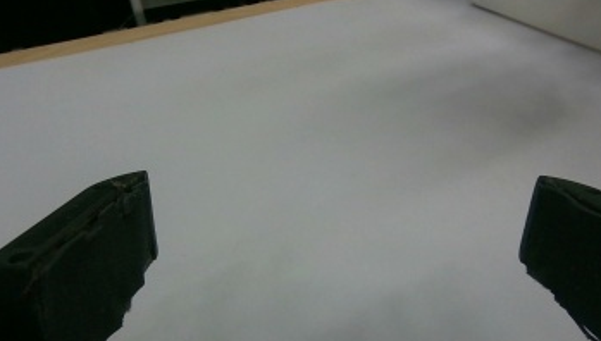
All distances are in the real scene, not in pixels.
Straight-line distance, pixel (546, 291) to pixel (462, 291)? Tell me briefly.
From pixel (546, 291) to pixel (462, 291) it is 3.9 cm.

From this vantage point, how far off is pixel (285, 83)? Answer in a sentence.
The estimated depth of pixel (285, 83) from the camera is 32.0 cm.

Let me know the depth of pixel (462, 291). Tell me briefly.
The camera is separated from pixel (462, 291) by 17.2 cm.

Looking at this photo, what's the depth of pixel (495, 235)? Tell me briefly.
In camera coordinates, pixel (495, 235) has a depth of 19.6 cm.

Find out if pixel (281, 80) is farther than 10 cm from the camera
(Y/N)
Y

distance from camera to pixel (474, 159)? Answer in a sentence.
Seen from the camera, pixel (474, 159) lies at a depth of 24.2 cm.

